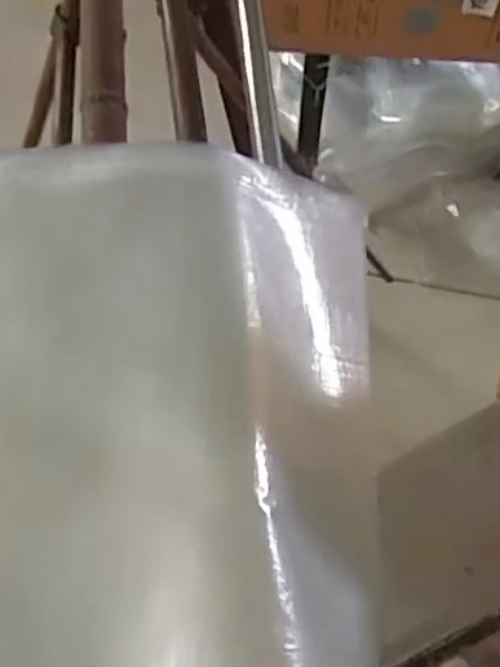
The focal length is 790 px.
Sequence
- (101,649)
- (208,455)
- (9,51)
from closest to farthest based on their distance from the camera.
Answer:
(101,649) → (208,455) → (9,51)

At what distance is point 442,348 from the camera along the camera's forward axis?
50.22 inches

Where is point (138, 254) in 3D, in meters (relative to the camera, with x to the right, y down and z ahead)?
(-0.054, -0.039, 0.390)

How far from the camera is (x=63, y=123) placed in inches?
27.70

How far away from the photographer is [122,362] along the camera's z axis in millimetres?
374

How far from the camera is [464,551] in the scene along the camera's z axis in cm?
41.2

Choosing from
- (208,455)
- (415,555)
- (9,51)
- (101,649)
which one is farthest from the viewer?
(9,51)

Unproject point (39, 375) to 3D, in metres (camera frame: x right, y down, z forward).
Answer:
(-0.096, 0.019, 0.365)

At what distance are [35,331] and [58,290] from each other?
0.075ft

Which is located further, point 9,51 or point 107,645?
point 9,51

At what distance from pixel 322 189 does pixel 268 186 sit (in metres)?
0.040

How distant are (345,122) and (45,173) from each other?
1.060 m

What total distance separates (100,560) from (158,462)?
49 millimetres

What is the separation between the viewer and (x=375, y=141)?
137.9cm

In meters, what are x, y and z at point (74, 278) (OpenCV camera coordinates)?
(-0.084, -0.026, 0.382)

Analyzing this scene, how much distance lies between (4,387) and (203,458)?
0.095 m

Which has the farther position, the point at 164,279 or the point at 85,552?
the point at 164,279

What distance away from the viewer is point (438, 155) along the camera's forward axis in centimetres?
138.5

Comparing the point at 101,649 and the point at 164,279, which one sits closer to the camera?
the point at 101,649

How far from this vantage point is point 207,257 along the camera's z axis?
399mm

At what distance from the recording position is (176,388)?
37.5cm

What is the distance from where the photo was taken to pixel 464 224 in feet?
4.486

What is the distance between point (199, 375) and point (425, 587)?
0.165 metres
